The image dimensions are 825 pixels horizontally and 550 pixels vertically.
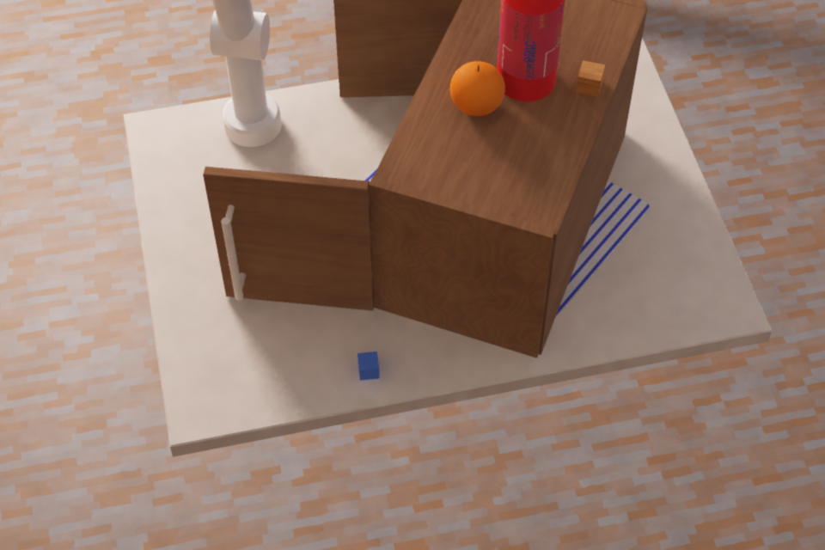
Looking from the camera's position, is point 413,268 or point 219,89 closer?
point 413,268

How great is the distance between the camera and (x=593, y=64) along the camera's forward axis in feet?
5.944

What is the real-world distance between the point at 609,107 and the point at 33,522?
144.0cm

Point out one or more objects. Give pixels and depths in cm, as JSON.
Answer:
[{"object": "block", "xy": [368, 365], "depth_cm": 186.5}]

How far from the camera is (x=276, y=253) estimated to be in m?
1.862

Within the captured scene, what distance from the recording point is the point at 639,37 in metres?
1.931

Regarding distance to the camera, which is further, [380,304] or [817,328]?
[817,328]

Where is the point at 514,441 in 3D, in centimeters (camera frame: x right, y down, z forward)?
(19.6, 32.1, 276.9)

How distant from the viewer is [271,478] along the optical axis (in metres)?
2.724

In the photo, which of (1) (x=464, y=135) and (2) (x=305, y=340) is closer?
(1) (x=464, y=135)

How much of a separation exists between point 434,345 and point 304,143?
1.320 ft

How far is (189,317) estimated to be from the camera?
1.941 meters

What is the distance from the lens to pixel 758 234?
10.040ft

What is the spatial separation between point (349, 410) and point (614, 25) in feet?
2.014

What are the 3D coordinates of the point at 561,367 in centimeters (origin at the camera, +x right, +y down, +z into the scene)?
(19.7, 12.2, 189.3)

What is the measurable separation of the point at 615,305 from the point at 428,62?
0.466m

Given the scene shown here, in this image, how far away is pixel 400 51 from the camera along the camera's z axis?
209.5 cm

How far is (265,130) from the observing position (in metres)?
2.095
